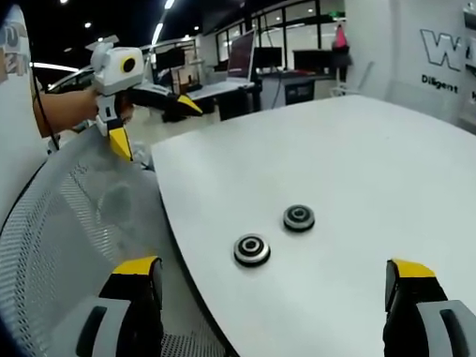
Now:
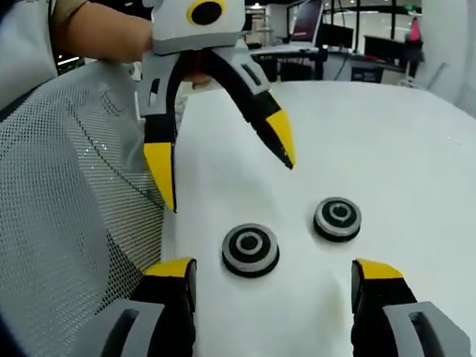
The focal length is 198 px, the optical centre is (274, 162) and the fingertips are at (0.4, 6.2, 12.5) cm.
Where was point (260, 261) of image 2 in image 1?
[260, 254]
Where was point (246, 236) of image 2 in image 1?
[248, 241]
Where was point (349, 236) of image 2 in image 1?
[309, 226]
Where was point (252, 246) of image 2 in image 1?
[253, 246]
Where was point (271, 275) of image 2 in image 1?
[268, 262]
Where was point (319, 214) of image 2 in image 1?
[286, 217]
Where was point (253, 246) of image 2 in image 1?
[254, 246]
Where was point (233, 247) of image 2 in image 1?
[241, 249]
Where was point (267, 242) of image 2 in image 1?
[261, 242]
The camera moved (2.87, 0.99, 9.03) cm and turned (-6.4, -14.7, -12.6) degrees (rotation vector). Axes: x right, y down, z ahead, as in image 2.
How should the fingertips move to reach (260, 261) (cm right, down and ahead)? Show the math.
Match in image 1: (260, 254)
Lens distortion: too large to triangulate
Estimated depth ~ 12.6 cm
Right of the camera ~ -1.0 cm
Down from the camera ~ 6.9 cm
From the fingertips = (right, down, depth) - fingertips = (-1.0, 6.9, 12.6) - (0.4, 6.2, 12.5) = (-1.4, 0.7, 0.1) cm
Between the fingers? yes
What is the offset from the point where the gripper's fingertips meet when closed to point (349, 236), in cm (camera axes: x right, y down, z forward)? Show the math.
Match in image 1: (309, 226)
Lens distortion: too large to triangulate
Estimated depth ~ 14.8 cm
Right of the camera ~ 6.3 cm
Down from the camera ~ 6.1 cm
From the fingertips = (right, down, depth) - fingertips = (6.3, 6.1, 14.8) - (0.4, 6.2, 12.5) = (5.9, -0.1, 2.3) cm
Between the fingers? no
